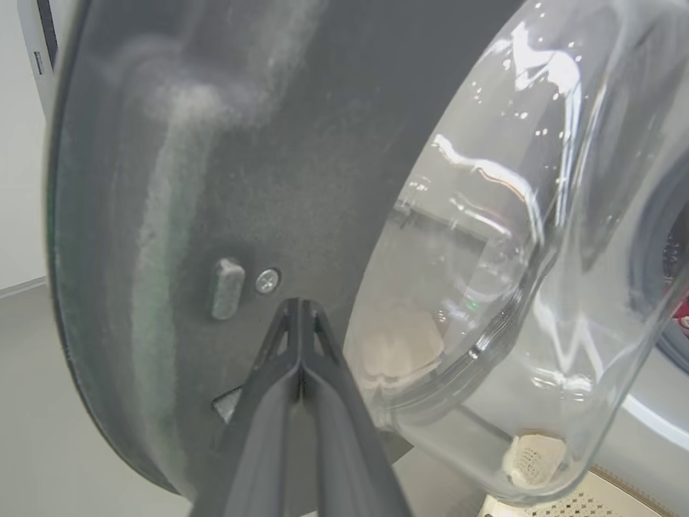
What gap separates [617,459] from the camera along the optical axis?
1.467 feet

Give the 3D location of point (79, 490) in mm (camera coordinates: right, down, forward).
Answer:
(-288, 254, 333)

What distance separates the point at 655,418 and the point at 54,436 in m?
0.702

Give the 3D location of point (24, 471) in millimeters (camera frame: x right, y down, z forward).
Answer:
(-347, 231, 323)

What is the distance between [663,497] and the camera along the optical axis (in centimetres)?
42.9

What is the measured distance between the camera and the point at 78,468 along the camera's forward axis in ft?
1.134

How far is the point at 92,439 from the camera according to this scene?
0.375 m

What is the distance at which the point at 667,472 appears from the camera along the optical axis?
1.368 feet

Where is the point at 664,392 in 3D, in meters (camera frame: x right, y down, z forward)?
(0.363, 0.152, 0.413)

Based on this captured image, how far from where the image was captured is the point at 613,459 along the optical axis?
0.449 metres

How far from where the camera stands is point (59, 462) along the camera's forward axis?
0.341 metres

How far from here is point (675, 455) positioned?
0.408m

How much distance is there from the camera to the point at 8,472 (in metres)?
0.317
